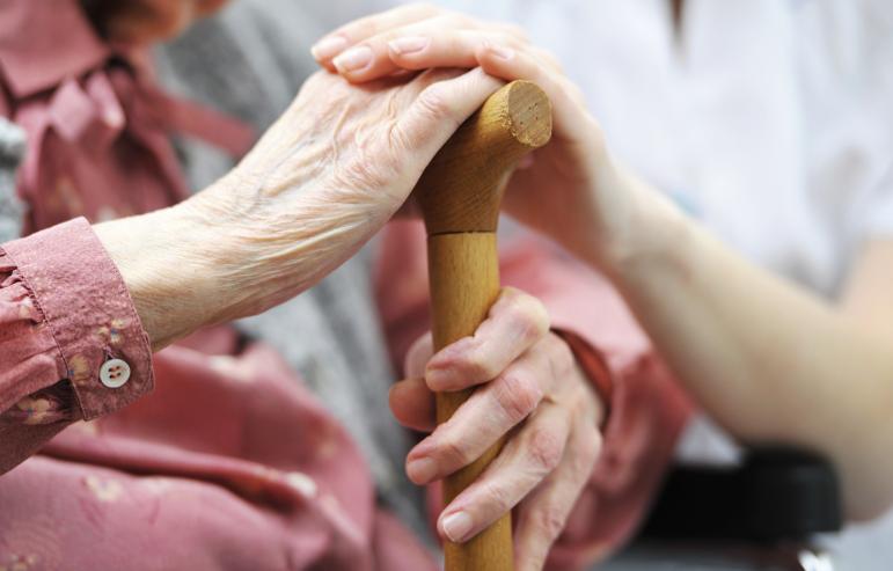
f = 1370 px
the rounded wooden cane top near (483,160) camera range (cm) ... 45.1
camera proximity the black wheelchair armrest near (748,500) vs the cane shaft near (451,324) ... cane shaft
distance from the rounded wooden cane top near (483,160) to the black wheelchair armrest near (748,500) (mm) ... 255
